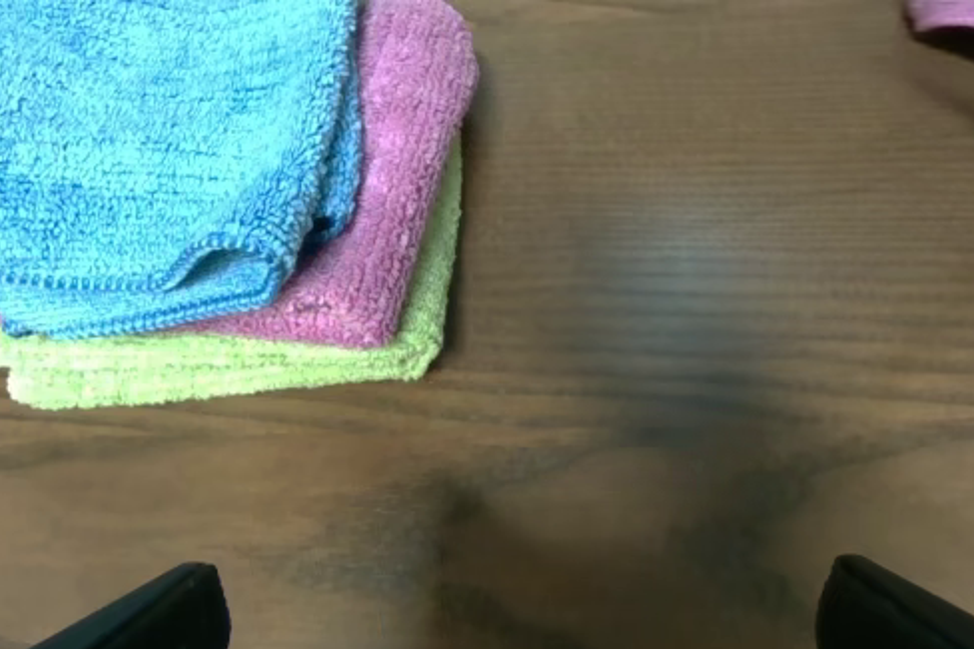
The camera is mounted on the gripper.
- What forward distance along the approach axis separates the fingertips from the purple cloth seen at [338, 306] (cm)? Roughly is fine. Just the number.
= 9
- what correction lines the end effector up with the purple cloth seen at [338, 306]? horizontal and vertical
In cm, please. Roughly is fine. Just the number. Count right and down as positive.
= -4, -1
